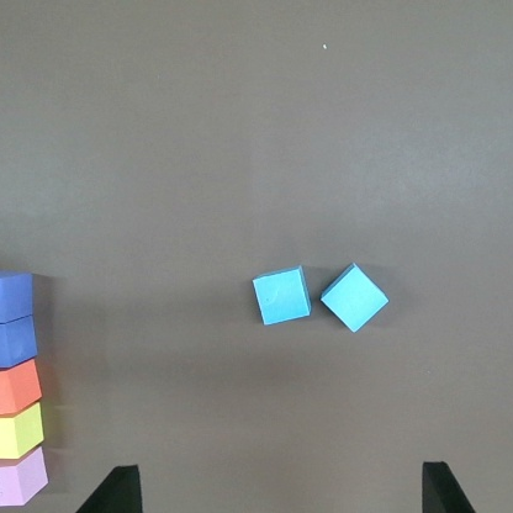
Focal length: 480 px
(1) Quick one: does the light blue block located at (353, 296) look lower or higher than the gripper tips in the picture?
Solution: higher
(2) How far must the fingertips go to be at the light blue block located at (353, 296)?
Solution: roughly 0.445 m
